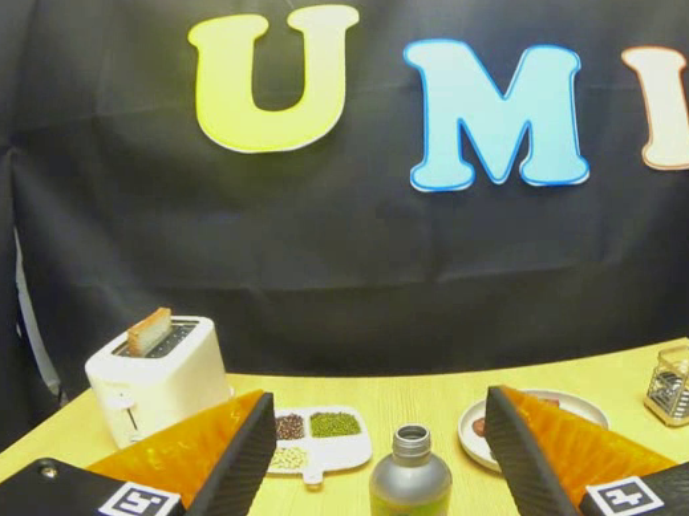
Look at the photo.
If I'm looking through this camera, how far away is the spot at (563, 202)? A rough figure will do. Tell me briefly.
About 684 millimetres.
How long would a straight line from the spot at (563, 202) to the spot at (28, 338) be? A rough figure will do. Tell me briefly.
Just about 1132 millimetres.
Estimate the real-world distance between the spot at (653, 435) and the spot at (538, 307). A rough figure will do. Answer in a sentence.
That's roughly 357 millimetres.
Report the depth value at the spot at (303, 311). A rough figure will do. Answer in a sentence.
I'd say 731 millimetres.
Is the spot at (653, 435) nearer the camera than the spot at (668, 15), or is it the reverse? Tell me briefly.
the spot at (653, 435)
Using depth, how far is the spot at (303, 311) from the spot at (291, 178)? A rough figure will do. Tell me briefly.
Close to 255 millimetres.
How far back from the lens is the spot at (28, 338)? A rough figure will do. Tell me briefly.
761 millimetres or so.
